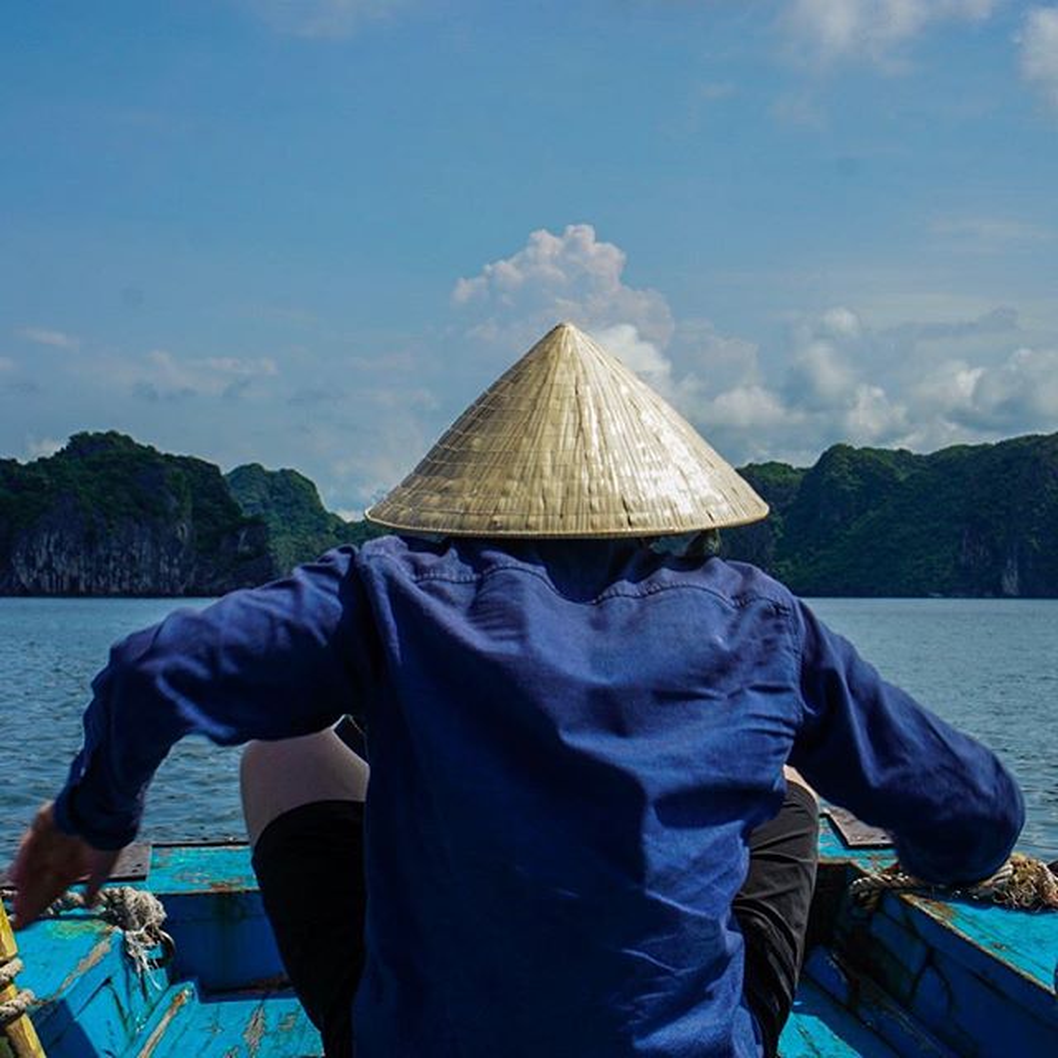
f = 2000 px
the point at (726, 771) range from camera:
2.02 m
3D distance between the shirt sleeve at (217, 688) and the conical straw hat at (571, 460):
0.46 m
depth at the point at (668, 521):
2.17 m
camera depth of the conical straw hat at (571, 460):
2.21 m
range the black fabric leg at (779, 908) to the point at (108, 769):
0.79 m
